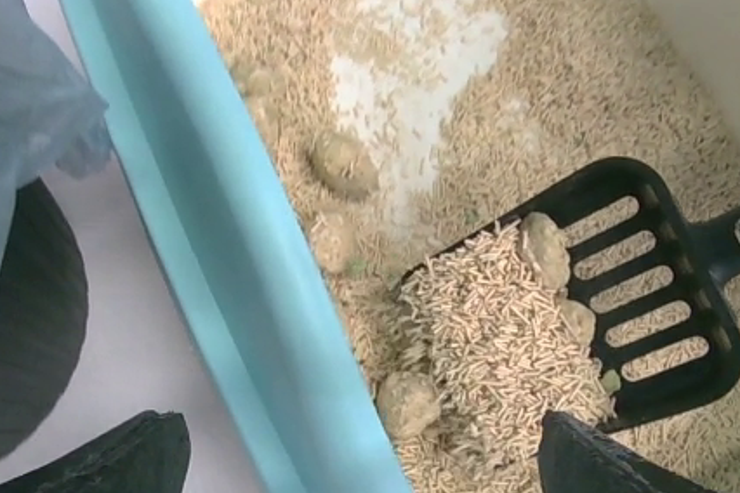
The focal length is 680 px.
Query: you're the gripper. is the litter box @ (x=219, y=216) less than 5 centimetres from your fingertips?
Result: No
Query: So is the dark slotted scoop left of the fingers, or right of them?
Result: Looks like right.
Query: Along the tool's pointing axis, how far past the tip is the dark slotted scoop? A rough figure will do.
Result: Approximately 10 centimetres.
